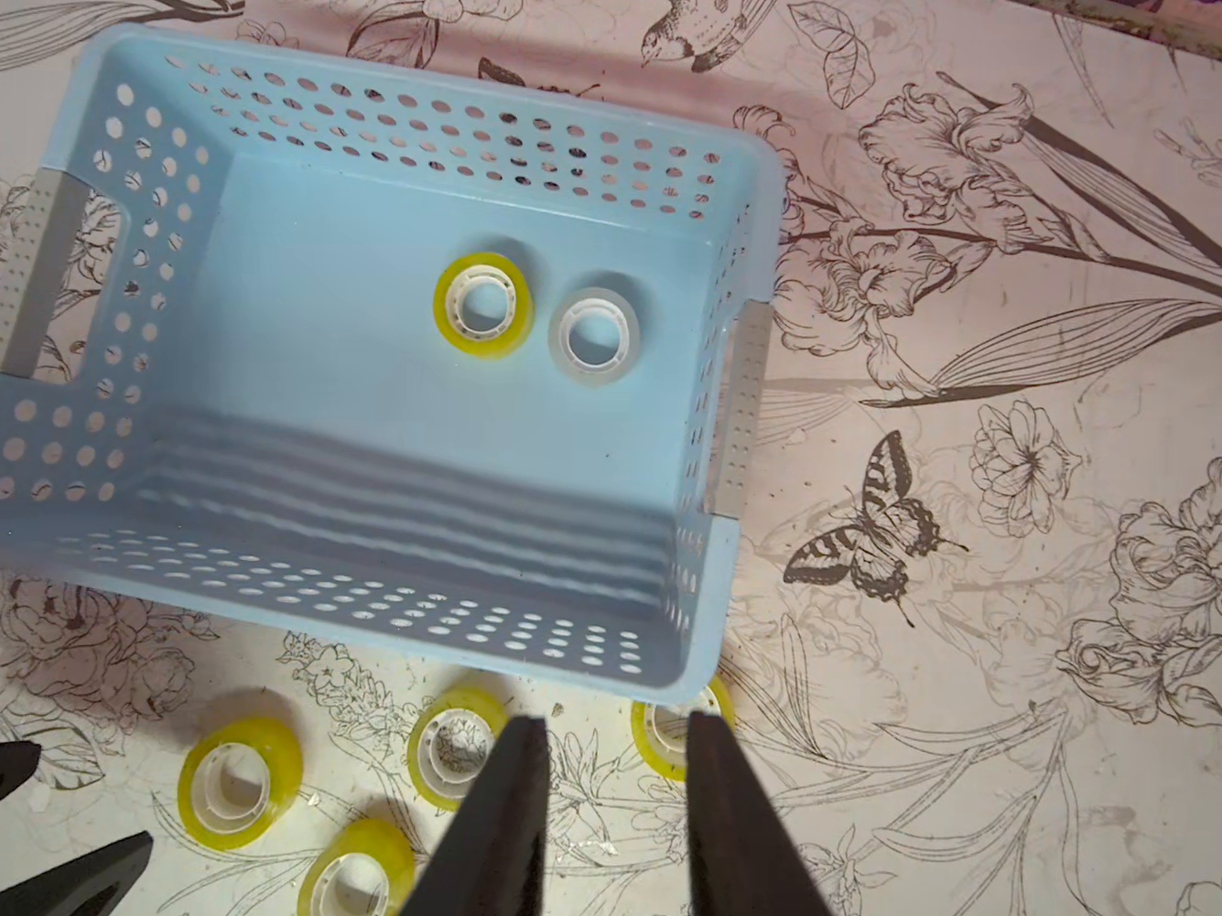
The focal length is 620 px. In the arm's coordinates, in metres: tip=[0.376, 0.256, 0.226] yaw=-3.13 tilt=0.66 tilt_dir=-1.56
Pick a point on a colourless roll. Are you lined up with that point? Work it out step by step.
Colourless roll: at (595, 334)
Going straight down, the gripper lands at: (621, 605)
Gap right in the image ≈ -0.015 m
Gap up in the image ≈ 0.128 m
Image right, in the arm's axes = (cos(yaw), sin(yaw)) = (cos(-3.13), sin(-3.13)) = (-1.000, -0.012)
Image up, in the arm's axes = (-sin(yaw), cos(yaw)) = (0.012, -1.000)
Move = gap right × image right + gap up × image up = -0.015 × (-1.000, -0.012) + 0.128 × (0.012, -1.000) = (0.017, -0.128) m
Goal = tip + move = (0.376, 0.256) + (0.017, -0.128) = (0.393, 0.128) m
Length of the move = √(0.017² + (-0.128)²) = 0.129 m
Lined up (within 0.02 m)? 0.129 ≥ 0.02, so no
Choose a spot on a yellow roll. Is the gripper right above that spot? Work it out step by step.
Yellow roll: at (482, 305)
Going straight down, the gripper lands at: (621, 605)
Gap right in the image ≈ -0.074 m
Gap up in the image ≈ 0.143 m
Image right, in the arm's axes = (cos(yaw), sin(yaw)) = (cos(-3.13), sin(-3.13)) = (-1.000, -0.012)
Image up, in the arm's axes = (-sin(yaw), cos(yaw)) = (0.012, -1.000)
Move = gap right × image right + gap up × image up = -0.074 × (-1.000, -0.012) + 0.143 × (0.012, -1.000) = (0.076, -0.142) m
Goal = tip + move = (0.376, 0.256) + (0.076, -0.142) = (0.452, 0.114) m
Length of the move = √(0.076² + (-0.142)²) = 0.161 m
Lined up (within 0.02 m)? 0.161 ≥ 0.02, so no
